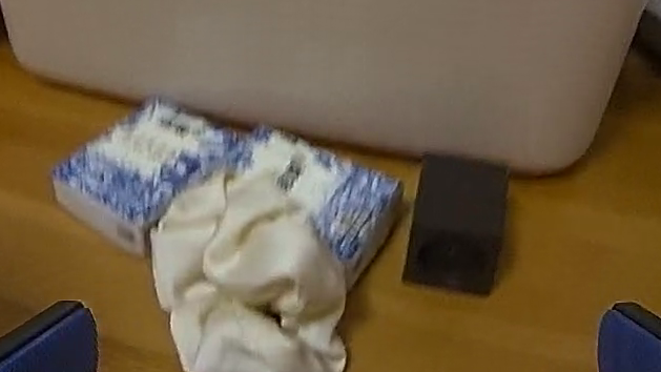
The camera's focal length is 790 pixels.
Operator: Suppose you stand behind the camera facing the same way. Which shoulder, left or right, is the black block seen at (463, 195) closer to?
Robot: right
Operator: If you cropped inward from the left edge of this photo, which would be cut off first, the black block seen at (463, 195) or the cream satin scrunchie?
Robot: the cream satin scrunchie
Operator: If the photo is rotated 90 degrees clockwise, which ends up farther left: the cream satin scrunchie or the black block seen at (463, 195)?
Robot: the cream satin scrunchie
